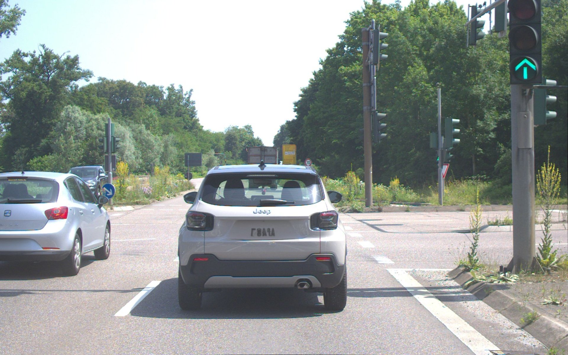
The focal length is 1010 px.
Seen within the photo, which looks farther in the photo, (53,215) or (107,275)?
(107,275)

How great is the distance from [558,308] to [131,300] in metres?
4.74

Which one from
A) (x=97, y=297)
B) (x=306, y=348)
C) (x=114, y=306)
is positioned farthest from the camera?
(x=97, y=297)

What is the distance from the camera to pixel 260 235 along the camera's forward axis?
9.86 m

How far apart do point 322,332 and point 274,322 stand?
0.63m

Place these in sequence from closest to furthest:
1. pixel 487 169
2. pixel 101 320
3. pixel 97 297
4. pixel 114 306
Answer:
pixel 101 320 → pixel 114 306 → pixel 97 297 → pixel 487 169

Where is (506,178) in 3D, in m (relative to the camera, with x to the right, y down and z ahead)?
(12.60, 0.26, 56.78)

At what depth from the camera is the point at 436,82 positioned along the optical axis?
63455mm

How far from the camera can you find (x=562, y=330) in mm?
8887

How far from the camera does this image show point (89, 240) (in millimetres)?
14420

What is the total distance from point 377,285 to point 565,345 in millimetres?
4825

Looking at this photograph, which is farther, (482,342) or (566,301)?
(566,301)

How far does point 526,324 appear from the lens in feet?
31.7

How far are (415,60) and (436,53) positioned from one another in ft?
4.72

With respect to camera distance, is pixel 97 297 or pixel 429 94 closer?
pixel 97 297

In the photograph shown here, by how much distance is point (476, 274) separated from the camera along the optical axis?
13.3 meters

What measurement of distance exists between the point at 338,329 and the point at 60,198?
537 centimetres

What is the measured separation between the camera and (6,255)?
13.0 m

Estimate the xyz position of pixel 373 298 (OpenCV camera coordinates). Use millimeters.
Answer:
(1071, 1453, 11906)

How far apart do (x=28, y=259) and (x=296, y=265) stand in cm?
472

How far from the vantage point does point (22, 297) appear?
39.8ft

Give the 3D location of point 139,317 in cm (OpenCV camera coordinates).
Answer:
(-144, 144, 1024)

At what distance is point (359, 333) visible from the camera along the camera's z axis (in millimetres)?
9391
